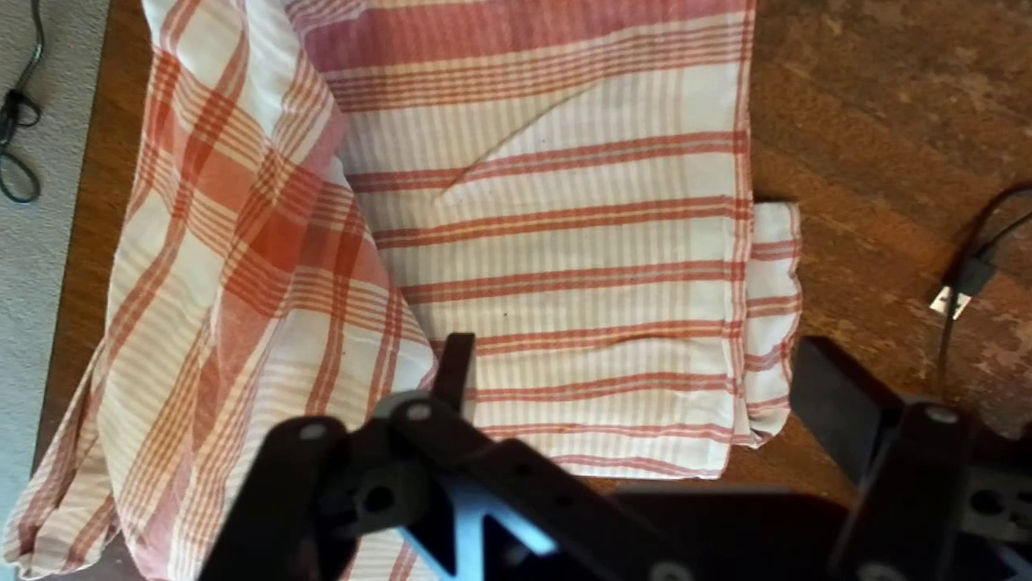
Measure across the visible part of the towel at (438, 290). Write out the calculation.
Physical size ≈ 31.6 cm
Opposite edges: (110, 290), (799, 290)
Size in pixels = 799 - 110 = 689 px
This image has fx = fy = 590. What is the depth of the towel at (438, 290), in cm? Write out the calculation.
Distance = focal length · physical size / size in pixels = 590 · 31.6 / 689 = 27.1 cm
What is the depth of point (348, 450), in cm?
11.0
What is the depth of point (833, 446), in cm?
13.9
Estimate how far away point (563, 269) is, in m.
0.280
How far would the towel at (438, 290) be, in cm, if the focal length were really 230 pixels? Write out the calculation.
Distance = focal length · physical size / size in pixels = 230 · 31.6 / 689 = 10.5 cm
